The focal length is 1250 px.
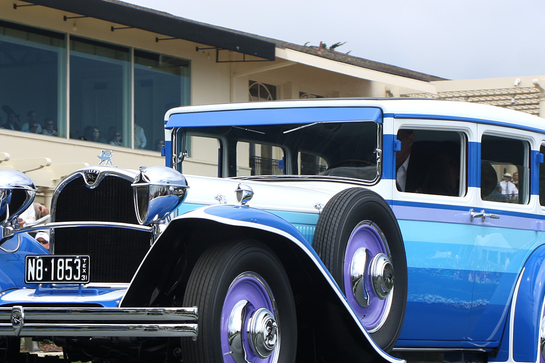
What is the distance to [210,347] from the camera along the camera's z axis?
20.2ft

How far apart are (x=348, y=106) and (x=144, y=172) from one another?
2.05 meters

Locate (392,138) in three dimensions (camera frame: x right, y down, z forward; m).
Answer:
(0.78, -0.28, 8.16)

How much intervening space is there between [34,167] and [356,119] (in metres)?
15.6

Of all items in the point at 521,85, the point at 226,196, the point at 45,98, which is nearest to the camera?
the point at 226,196

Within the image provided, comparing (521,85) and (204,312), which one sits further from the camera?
(521,85)

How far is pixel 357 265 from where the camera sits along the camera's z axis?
7206 mm

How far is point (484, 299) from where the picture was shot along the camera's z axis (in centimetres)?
831

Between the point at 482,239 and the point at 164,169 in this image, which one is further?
the point at 482,239

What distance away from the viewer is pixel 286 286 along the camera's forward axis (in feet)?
21.8

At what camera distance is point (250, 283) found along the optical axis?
6.52 metres

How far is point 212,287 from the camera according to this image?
620 cm

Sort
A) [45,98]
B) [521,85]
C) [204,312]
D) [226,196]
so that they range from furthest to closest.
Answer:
[521,85], [45,98], [226,196], [204,312]

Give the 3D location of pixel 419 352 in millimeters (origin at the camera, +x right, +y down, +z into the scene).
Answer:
(906, 1060, 7883)

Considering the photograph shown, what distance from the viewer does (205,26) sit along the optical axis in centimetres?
2708

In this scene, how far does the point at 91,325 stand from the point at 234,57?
929 inches

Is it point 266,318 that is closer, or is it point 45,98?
point 266,318

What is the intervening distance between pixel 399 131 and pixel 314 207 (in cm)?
102

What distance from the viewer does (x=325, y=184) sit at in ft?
26.2

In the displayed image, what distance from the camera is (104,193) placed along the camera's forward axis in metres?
7.11

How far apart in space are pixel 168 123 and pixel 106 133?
17519 millimetres

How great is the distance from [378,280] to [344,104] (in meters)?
1.56

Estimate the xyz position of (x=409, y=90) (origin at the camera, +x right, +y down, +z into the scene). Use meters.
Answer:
(3.49, -2.33, 32.06)
